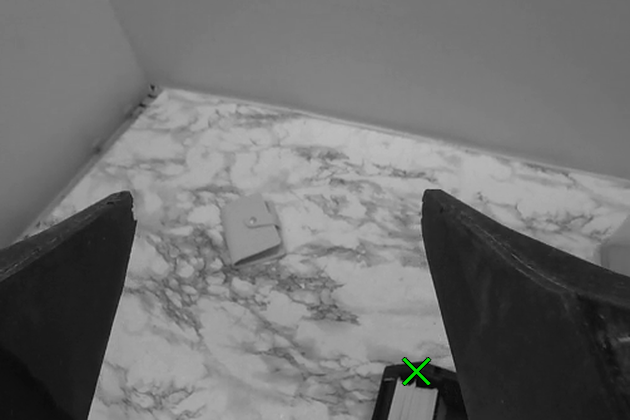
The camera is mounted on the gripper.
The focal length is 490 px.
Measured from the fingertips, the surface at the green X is 43.7 centimetres away.
